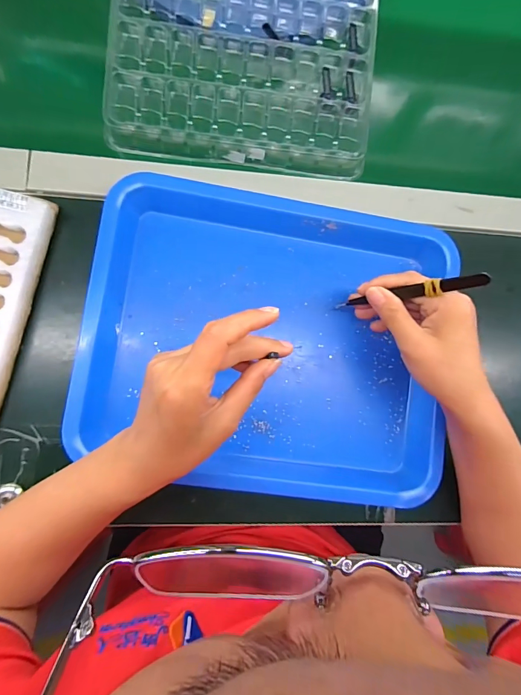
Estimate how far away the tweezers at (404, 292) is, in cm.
31.3
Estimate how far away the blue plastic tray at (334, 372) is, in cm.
34.7
